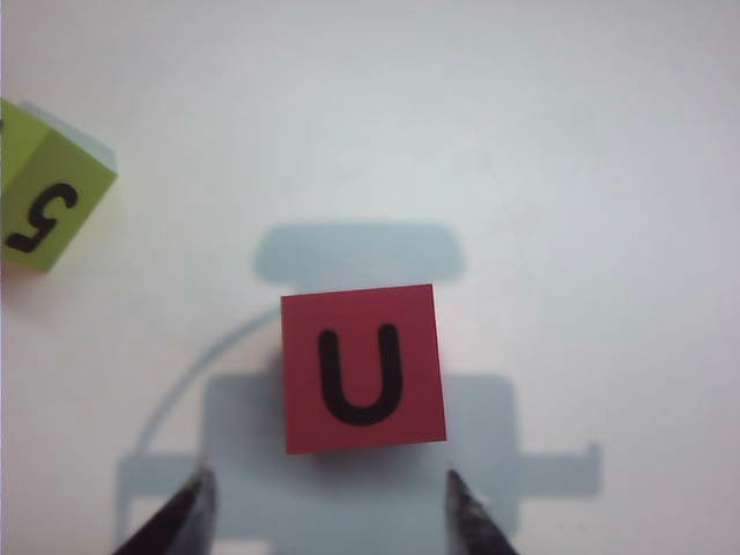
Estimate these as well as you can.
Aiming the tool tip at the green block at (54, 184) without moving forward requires 12.0 cm left and 0.4 cm up.
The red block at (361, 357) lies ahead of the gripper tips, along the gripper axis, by 7.0 cm.
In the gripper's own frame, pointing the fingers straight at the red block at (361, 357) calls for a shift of 0.2 cm right and 3.0 cm down.
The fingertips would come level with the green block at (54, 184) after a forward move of 13.1 cm.
